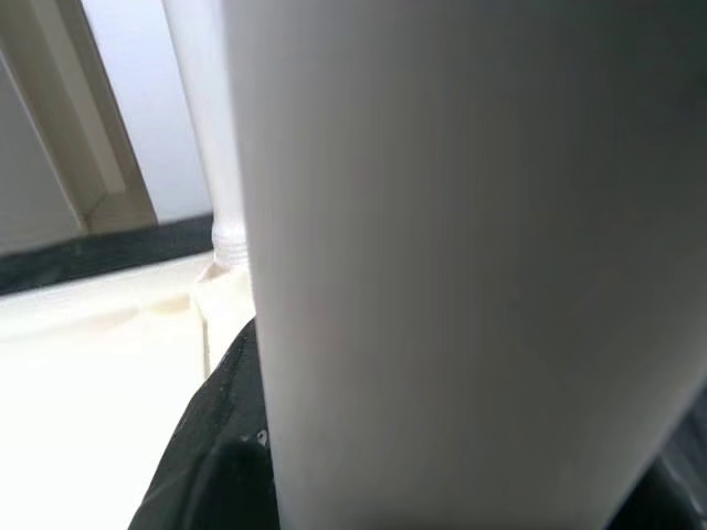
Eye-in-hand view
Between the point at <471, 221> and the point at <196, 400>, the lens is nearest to the point at <471, 221>.
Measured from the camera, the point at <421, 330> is 5.2 centimetres away.
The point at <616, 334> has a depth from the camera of 5.3 centimetres.
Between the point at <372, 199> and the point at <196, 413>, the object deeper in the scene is the point at <196, 413>.
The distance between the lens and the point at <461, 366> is 5.4 centimetres.
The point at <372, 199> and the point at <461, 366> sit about 2.4 centimetres from each other.
